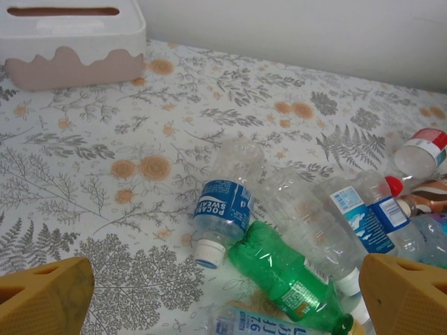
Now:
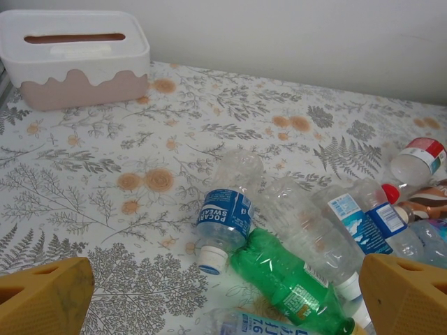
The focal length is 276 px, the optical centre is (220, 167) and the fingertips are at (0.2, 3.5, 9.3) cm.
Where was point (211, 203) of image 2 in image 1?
[209, 195]
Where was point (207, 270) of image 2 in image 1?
[204, 264]
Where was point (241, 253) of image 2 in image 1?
[239, 247]
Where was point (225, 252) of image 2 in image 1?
[223, 247]
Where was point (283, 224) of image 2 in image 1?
[283, 216]
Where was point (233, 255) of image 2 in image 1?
[231, 248]
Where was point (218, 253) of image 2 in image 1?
[216, 247]
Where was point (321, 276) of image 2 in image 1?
[321, 272]
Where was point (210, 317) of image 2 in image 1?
[206, 312]
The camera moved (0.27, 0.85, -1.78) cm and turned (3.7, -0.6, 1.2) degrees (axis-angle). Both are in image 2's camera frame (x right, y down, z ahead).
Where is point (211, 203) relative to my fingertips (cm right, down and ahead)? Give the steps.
Match in image 1: (209, 195)
Lens distortion: small
Without the rotation = (209, 195) rotated by (-3.7, 0.6, -1.2) degrees = (213, 213)
Parallax in y = 213 - 203 = 10 px
Pixels from centre = 213 - 167 = 46 px
Depth = (focal length * move down - pixels from centre * move ahead) / parallax = (276 * 0.85 - 46 * (-1.78)) / 10 = (234.6 - (-81.88)) / 10 = 316.48 / 10 = 31.6 cm
Right of the camera = (x - centre x) * depth / focal length = (211 - 220) * 31.6 / 276 = -1.0 cm
Down from the camera = (y - centre y) * depth / focal length = (203 - 167) * 31.6 / 276 = 4.1 cm
Offset = (right, down, depth) - fingertips = (-1.0, 4.1, 31.6) - (0.2, 3.5, 9.3) = (-1.2, 0.6, 22.3) cm
Between the fingers? no
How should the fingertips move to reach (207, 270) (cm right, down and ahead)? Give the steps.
Match in image 1: (204, 264)
Lens distortion: small
Without the rotation = (204, 264) rotated by (-3.7, 0.6, -1.2) degrees = (209, 285)
Parallax in y = 285 - 270 = 15 px
Pixels from centre = 285 - 167 = 118 px
Depth = (focal length * move down - pixels from centre * move ahead) / parallax = (276 * 0.85 - 118 * (-1.78)) / 15 = (234.6 - (-210.04)) / 15 = 444.64 / 15 = 29.6 cm
Right of the camera = (x - centre x) * depth / focal length = (207 - 220) * 29.6 / 276 = -1.4 cm
Down from the camera = (y - centre y) * depth / focal length = (270 - 167) * 29.6 / 276 = 11.0 cm
Offset = (right, down, depth) - fingertips = (-1.4, 11.0, 29.6) - (0.2, 3.5, 9.3) = (-1.6, 7.5, 20.3) cm
Between the fingers? no
